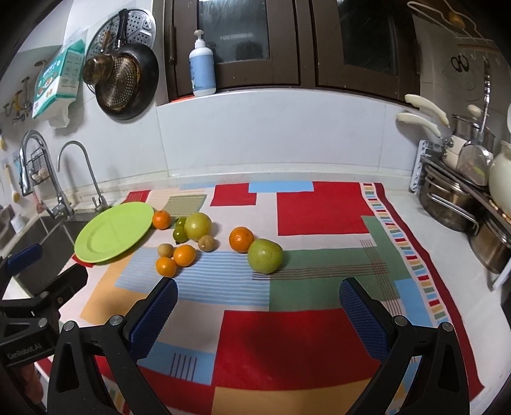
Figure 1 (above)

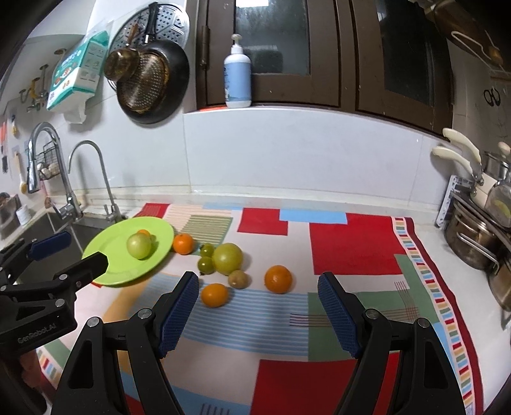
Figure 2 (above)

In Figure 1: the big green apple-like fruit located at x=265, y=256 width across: 5.1 cm
